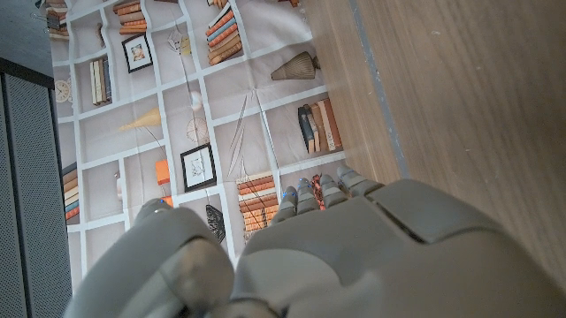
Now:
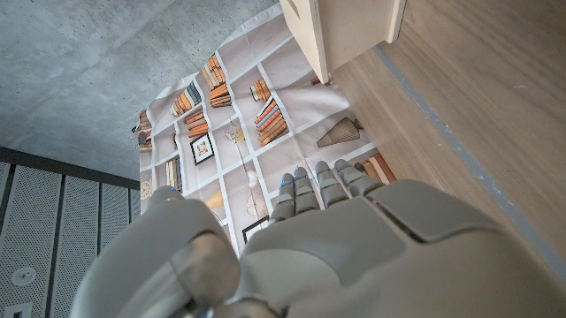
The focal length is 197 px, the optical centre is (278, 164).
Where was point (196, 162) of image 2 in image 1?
[130, 69]
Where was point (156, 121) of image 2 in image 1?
[72, 0]
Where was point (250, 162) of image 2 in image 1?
[195, 81]
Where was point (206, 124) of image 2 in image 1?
[144, 22]
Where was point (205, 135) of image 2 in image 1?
[142, 36]
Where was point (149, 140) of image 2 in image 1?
[63, 25]
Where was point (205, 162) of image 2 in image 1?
[141, 71]
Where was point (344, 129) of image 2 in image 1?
[301, 65]
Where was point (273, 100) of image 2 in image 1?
[230, 9]
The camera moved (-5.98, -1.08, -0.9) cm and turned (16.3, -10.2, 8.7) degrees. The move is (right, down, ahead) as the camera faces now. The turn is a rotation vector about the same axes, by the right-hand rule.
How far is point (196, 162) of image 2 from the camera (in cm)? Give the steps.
Match in image 1: (130, 69)
Lens distortion: small, but non-square pixels can throw off triangulation
Depth ~ 77.5 cm
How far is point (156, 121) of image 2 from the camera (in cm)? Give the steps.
Match in image 1: (72, 0)
Lens distortion: small, but non-square pixels can throw off triangulation
Depth ~ 96.1 cm
